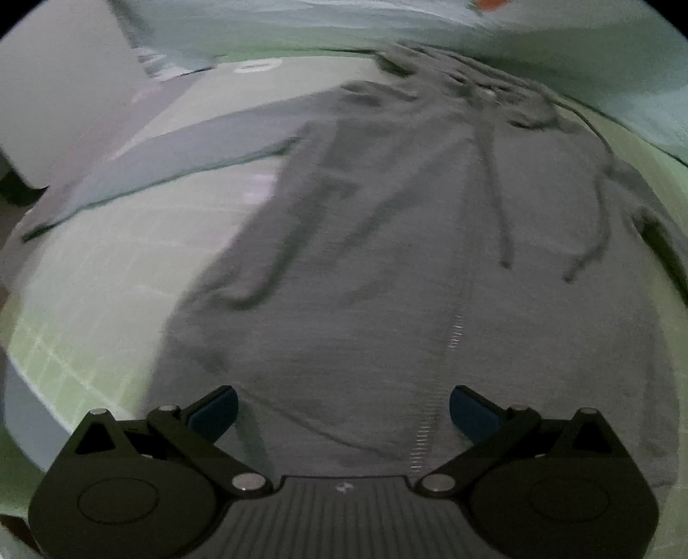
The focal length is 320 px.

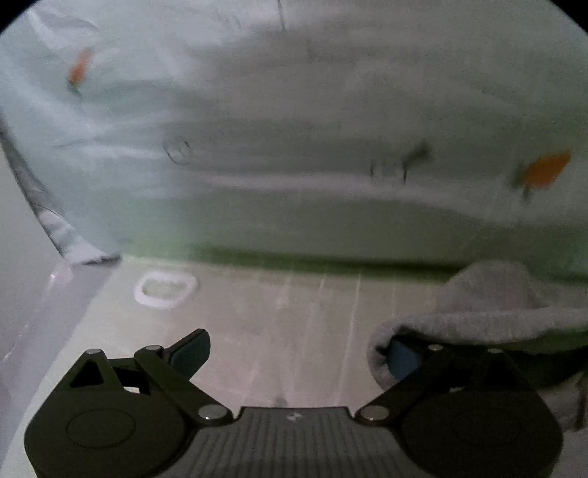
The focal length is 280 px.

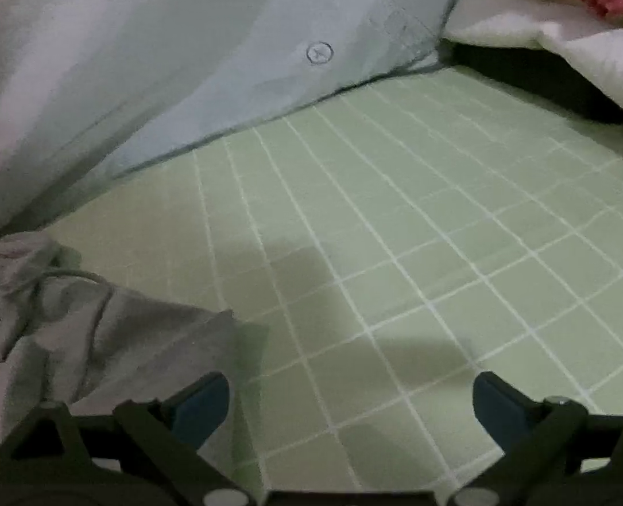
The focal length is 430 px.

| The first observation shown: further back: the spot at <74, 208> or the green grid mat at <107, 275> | The spot at <74, 208>. |
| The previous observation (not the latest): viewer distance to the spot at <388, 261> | 0.28 meters. |
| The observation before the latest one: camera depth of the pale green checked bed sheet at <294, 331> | 0.26 meters. |
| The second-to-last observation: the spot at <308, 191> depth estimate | 0.23 meters. |
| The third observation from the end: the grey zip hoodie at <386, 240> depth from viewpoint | 0.22 meters. |
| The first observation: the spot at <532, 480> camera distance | 0.05 meters. |
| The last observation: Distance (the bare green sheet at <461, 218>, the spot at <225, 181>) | 0.23 meters. |
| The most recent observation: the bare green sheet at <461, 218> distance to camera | 0.28 meters. |
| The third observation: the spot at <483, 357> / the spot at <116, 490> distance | 0.19 meters. |
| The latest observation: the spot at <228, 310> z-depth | 0.27 meters. |
